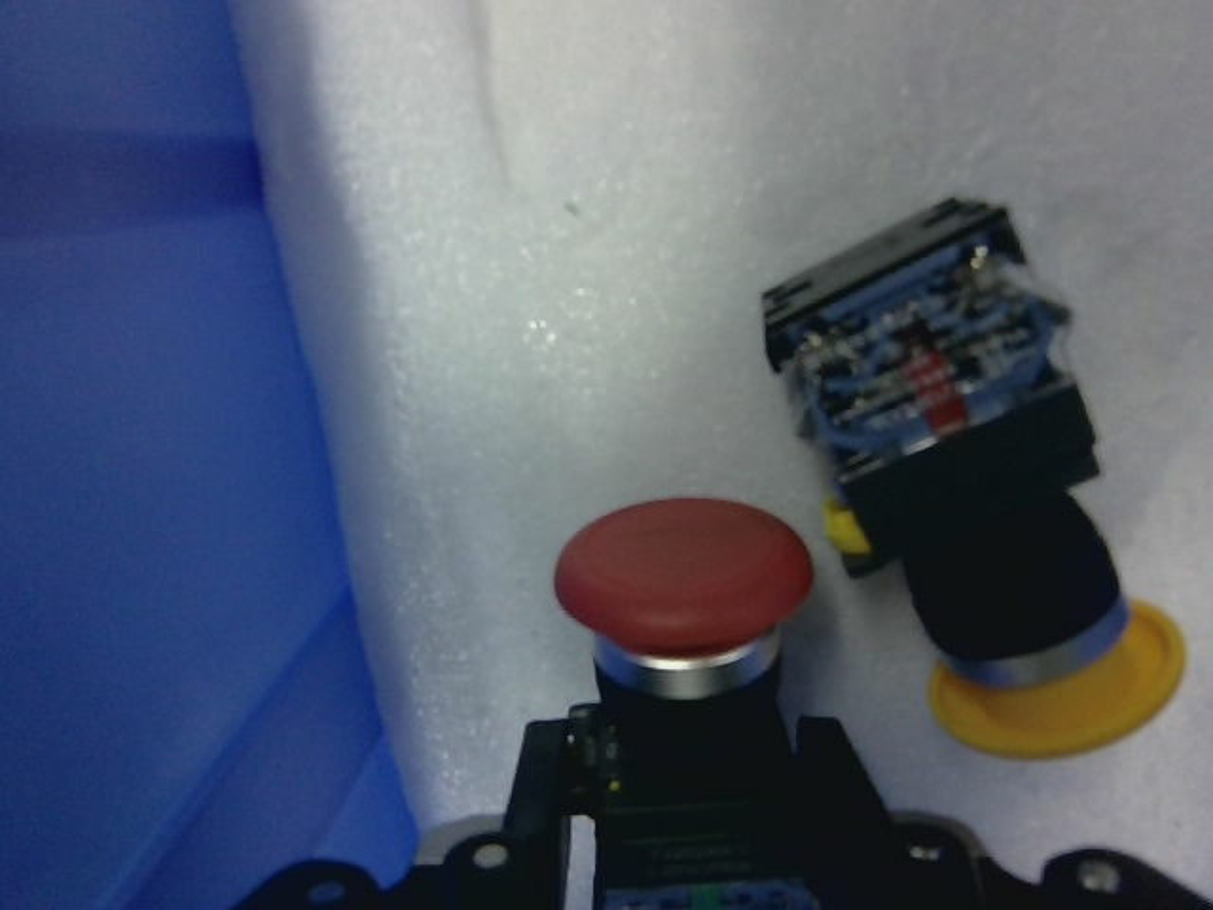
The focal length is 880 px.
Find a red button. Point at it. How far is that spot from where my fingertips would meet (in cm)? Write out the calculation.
Where the fingertips would meet: pixel (679, 773), depth ≈ 16.0 cm
Red button: pixel (671, 577), depth ≈ 14.2 cm
Ahead = object depth - fingertip depth = 14.2 - 16.0 = -1.8 cm
Right of the fingertips ≈ -0.3 cm
Down from the fingertips ≈ -3.8 cm
Distance = sqrt(ahead^2 + right^2 + down^2) = sqrt((-1.8)^2 + (-0.3)^2 + (-3.8)^2) = 4.2 cm
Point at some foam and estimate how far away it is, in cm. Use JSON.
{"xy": [541, 203], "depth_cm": 16.2}
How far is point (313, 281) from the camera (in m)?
0.167
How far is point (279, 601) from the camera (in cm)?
16.4
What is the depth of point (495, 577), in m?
0.186
